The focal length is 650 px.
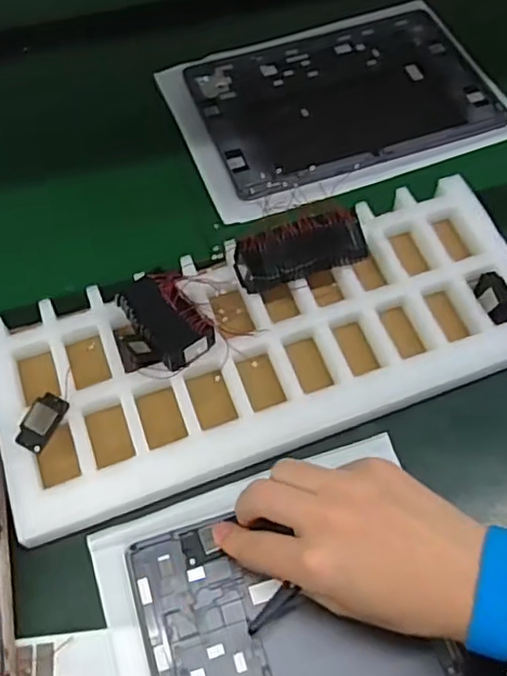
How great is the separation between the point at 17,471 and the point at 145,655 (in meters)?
0.130

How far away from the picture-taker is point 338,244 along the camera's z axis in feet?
1.474

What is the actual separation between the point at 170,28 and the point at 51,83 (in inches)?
6.05

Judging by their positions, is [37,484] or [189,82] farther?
[189,82]

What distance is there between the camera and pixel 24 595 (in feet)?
1.239

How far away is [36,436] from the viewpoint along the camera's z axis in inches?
15.68

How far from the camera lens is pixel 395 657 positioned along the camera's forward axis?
0.371 meters

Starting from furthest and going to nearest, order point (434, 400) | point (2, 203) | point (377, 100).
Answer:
point (2, 203), point (377, 100), point (434, 400)

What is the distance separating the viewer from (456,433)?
16.73 inches

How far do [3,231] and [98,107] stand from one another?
18.5 centimetres

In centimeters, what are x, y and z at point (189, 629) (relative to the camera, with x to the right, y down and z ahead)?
(-3.7, 16.7, 37.3)

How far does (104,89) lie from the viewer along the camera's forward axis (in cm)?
75.5

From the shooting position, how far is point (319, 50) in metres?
0.617

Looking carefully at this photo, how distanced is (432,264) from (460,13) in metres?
0.416

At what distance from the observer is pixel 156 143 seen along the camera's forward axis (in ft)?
2.585

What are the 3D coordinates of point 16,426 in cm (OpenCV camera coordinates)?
(-15.0, 5.6, 40.3)

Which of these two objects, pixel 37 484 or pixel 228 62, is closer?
pixel 37 484

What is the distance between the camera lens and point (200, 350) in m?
0.418

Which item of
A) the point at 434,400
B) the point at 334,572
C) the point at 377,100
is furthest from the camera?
the point at 377,100

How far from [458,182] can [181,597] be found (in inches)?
13.89

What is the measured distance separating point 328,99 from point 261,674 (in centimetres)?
46.7

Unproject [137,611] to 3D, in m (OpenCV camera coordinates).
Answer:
(-0.068, 0.159, 0.375)

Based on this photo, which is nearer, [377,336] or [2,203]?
[377,336]
